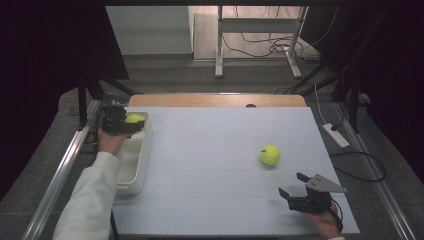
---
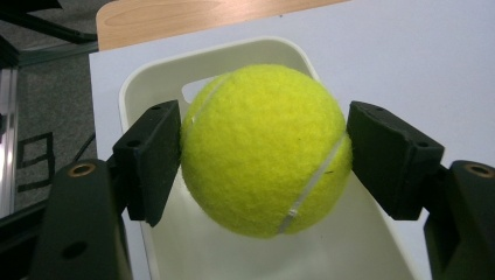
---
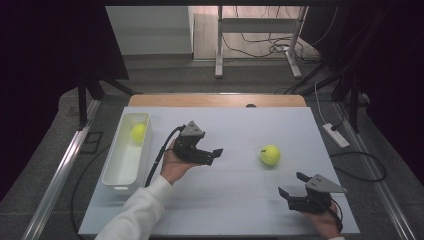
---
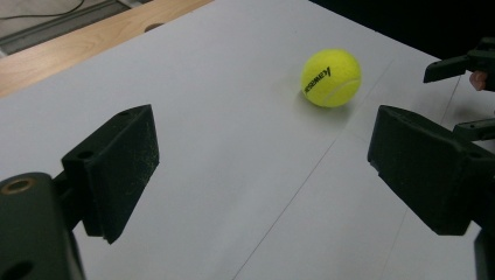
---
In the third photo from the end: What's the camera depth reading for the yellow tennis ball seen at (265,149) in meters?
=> 0.086
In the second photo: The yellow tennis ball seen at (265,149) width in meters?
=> 0.066
